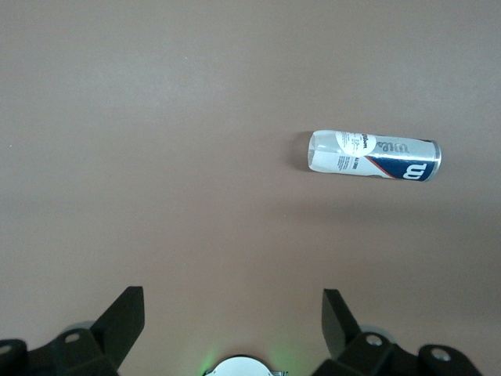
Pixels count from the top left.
Side to side, the width of the can is about 7 cm.
From one end to the other, the can is roughly 22 cm.
